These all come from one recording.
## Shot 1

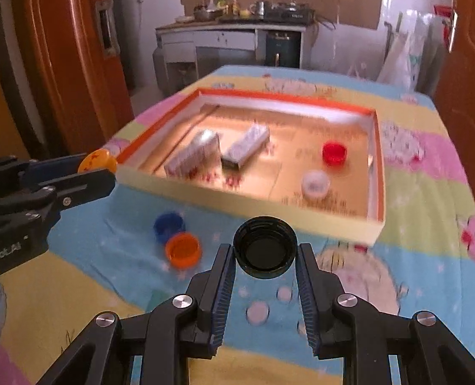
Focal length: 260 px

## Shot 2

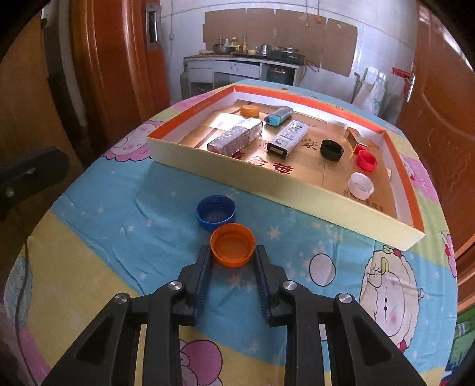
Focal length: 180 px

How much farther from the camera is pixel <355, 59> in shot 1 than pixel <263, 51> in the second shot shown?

0.28 meters

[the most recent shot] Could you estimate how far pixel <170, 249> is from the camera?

0.13 meters

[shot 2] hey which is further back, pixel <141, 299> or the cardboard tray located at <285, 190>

The cardboard tray located at <285, 190>

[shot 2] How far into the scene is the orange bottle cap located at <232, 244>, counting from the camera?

0.12 meters

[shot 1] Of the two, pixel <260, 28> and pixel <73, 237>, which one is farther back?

Pixel <260, 28>

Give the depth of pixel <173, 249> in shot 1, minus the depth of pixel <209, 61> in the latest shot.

-1.18 meters

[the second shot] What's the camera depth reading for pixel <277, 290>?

0.07 meters

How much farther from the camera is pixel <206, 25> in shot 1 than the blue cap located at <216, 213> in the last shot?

1.43 meters

